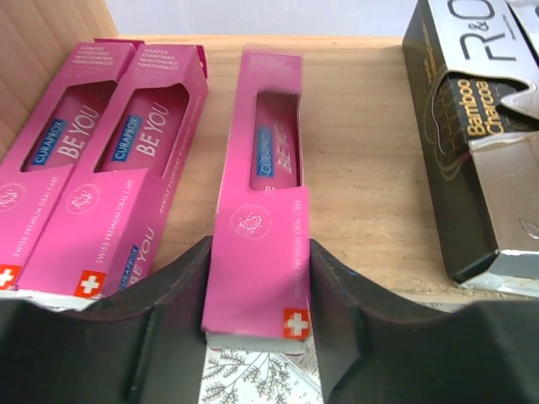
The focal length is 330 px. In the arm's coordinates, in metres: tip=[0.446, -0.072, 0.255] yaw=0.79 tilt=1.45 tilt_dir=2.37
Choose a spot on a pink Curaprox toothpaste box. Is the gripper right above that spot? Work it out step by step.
Pink Curaprox toothpaste box: pixel (257, 294)
Where the gripper would land: (259, 245)
Error right in the image ≈ 0.000 m
Error up in the image ≈ -0.028 m
Image right, in the arm's axes = (cos(yaw), sin(yaw)) = (cos(0.79), sin(0.79)) = (0.704, 0.710)
Image up, in the arm's axes = (-sin(yaw), cos(yaw)) = (-0.710, 0.704)
Move = error right · image right + error up · image up = 0.000 · (0.704, 0.710) + (-0.028) · (-0.710, 0.704) = (0.020, -0.020) m
Target = tip + move = (0.446, -0.072) + (0.020, -0.020) = (0.466, -0.092) m
Distance to move = √(0.020² + (-0.020)²) = 0.028 m
Lined up (within 0.02 m)? 0.028 ≥ 0.02, so no
